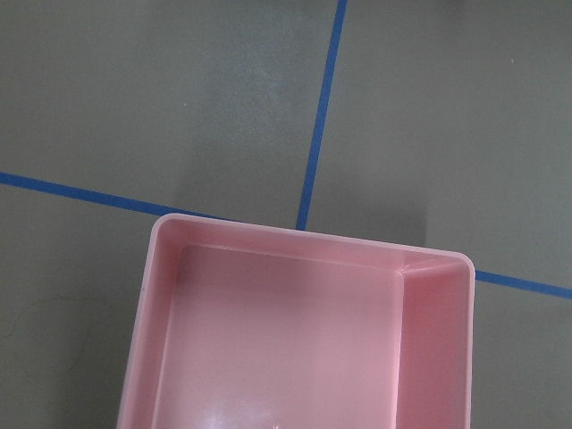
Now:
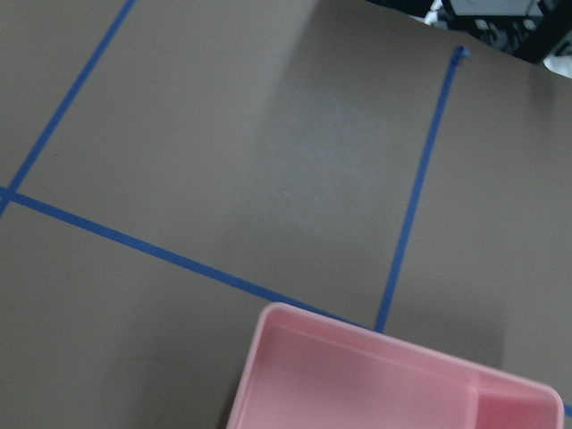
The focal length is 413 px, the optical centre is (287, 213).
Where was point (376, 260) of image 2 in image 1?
[291, 162]
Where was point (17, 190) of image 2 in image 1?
out of view
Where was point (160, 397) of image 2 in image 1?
[80, 333]
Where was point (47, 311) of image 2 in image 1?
out of view
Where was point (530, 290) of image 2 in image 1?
[449, 171]
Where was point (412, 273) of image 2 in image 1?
[329, 170]
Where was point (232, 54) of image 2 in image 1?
out of view
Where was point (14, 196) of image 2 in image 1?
out of view
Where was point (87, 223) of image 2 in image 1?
out of view
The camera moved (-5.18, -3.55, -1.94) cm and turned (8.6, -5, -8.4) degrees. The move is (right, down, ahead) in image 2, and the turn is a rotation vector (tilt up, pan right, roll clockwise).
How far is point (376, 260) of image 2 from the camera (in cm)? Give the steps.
Same point in image 1: (291, 162)
Lens distortion: small
Corrected for the turn = (291, 162) rotated by (-8.6, 5, 8.4) degrees = (330, 228)
Disparity in x = 330 - 376 = -46 px
Pixels from centre = 330 - 287 = 43 px
Depth = (focal length × move right - pixels from centre × move ahead) / disparity = (413 × (-5.18) - 43 × (-1.94)) / (-46) = (-2139.34 - (-83.42)) / (-46) = -2055.92 / (-46) = 44.7 cm
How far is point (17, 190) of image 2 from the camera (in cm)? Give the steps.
Same point in image 1: out of view, so can't triangulate
Depth ≈ 42.5 cm
